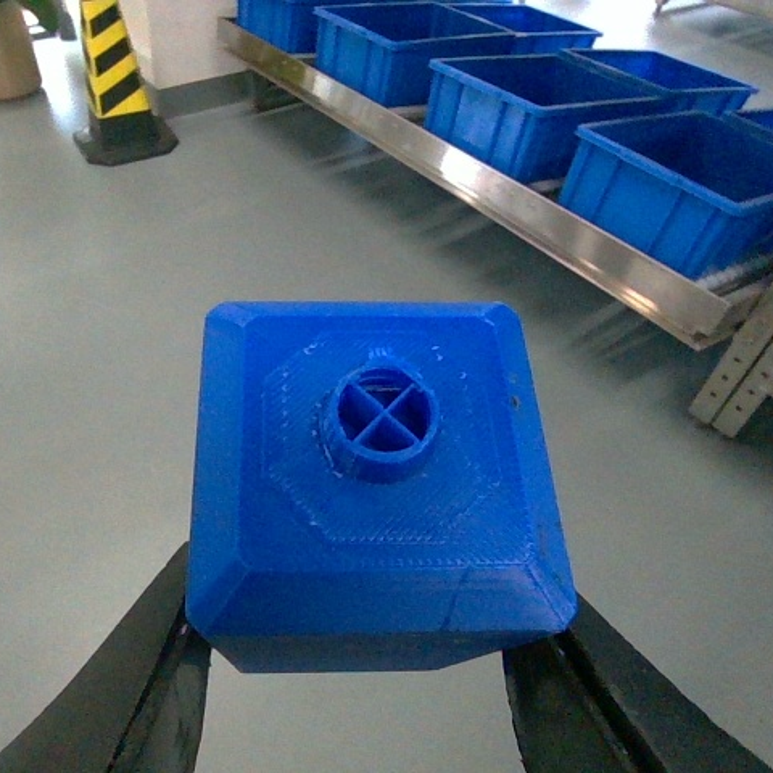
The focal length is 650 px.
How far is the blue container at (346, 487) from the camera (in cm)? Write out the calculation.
Actual span ≈ 4.2 cm
Edges: (194, 487), (553, 487)
Span in the image = 553 − 194 = 359 px
Distance = focal length × actual span ÷ span in the image = 650 × 4.2 ÷ 359 = 7.6 cm
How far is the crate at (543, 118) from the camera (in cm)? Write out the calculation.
Actual span ≈ 43.6 cm
Edges: (425, 118), (612, 118)
Span in the image = 612 − 425 = 187 px
Distance = focal length × actual span ÷ span in the image = 650 × 43.6 ÷ 187 = 151.6 cm
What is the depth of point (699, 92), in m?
1.681
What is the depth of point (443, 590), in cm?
7.1
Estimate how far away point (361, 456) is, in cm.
7.3
